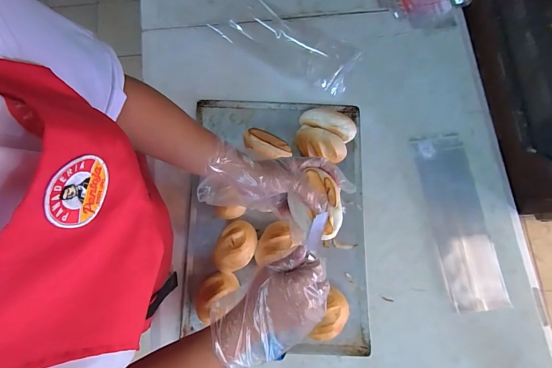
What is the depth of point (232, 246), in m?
0.51
